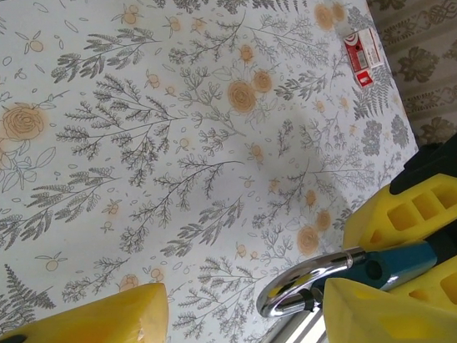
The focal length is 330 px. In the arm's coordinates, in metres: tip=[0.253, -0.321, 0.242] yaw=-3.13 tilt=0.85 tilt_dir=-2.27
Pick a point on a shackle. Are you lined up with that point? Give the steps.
Shackle: pixel (304, 283)
Where the gripper would land if lowered straight down: (87, 253)
Error right in the picture ≈ 0.023 m
Error up in the picture ≈ 0.002 m
Picture right, in the arm's axes = (cos(yaw), sin(yaw)) = (cos(-3.13), sin(-3.13)) = (-1.000, -0.012)
Picture up, in the arm's axes = (-sin(yaw), cos(yaw)) = (0.012, -1.000)
Move = error right * picture right + error up * picture up = 0.023 * (-1.000, -0.012) + 0.002 * (0.012, -1.000) = (-0.023, -0.002) m
Target = tip + move = (0.253, -0.321) + (-0.023, -0.002) = (0.230, -0.323) m
Length of the move = sqrt((-0.023)^2 + (-0.002)^2) = 0.023 m
Lined up (within 0.02 m)? 0.023 >= 0.02, so no
